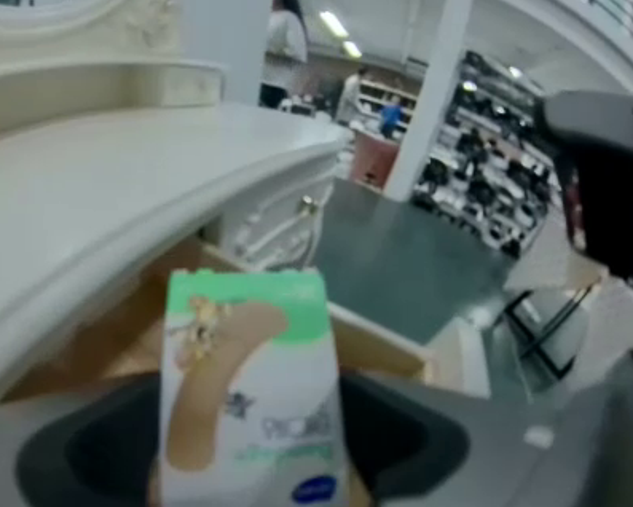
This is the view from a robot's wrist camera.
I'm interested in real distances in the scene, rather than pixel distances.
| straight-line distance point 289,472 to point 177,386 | 0.050 meters |
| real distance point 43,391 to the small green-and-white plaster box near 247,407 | 0.184 meters |
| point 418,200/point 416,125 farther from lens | Point 418,200 |
